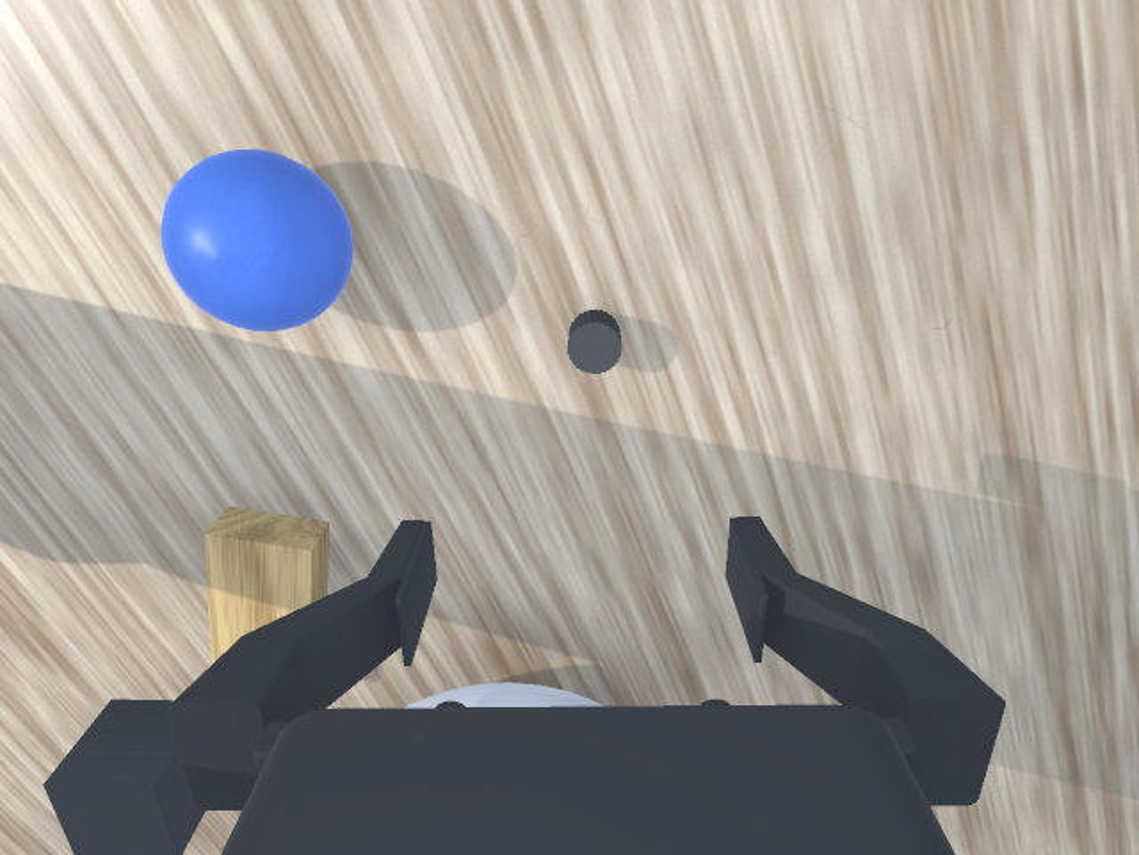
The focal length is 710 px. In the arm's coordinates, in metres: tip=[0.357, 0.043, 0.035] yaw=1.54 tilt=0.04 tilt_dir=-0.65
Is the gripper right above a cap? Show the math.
Cap: pixel (595, 342)
Spot straight below the gripper: (585, 363)
Error right in the image ≈ 0.004 m
Error up in the image ≈ 0.007 m
Image right, in the arm's axes = (cos(yaw), sin(yaw)) = (cos(1.54), sin(1.54)) = (0.031, 1.000)
Image up, in the arm's axes = (-sin(yaw), cos(yaw)) = (-1.000, 0.031)
Move = error right × image right + error up × image up = 0.004 × (0.031, 1.000) + 0.007 × (-1.000, 0.031) = (-0.007, 0.004) m
New position = tip + move = (0.357, 0.043) + (-0.007, 0.004) = (0.350, 0.047) m
Length of the move = √((-0.007)² + 0.004²) = 0.008 m
Lined up (within 0.02 m)? 0.008 < 0.02, so yes
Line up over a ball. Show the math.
Ball: pixel (257, 239)
Spot straight below the gripper: (585, 363)
Error right in the image ≈ -0.094 m
Error up in the image ≈ 0.051 m
Image right, in the arm's axes = (cos(yaw), sin(yaw)) = (cos(1.54), sin(1.54)) = (0.031, 1.000)
Image up, in the arm's axes = (-sin(yaw), cos(yaw)) = (-1.000, 0.031)
Move = error right × image right + error up × image up = -0.094 × (0.031, 1.000) + 0.051 × (-1.000, 0.031) = (-0.054, -0.092) m
New position = tip + move = (0.357, 0.043) + (-0.054, -0.092) = (0.303, -0.049) m
Length of the move = √((-0.054)² + (-0.092)²) = 0.107 m
Already lined up (within 0.02 m)? 0.107 ≥ 0.02, so no
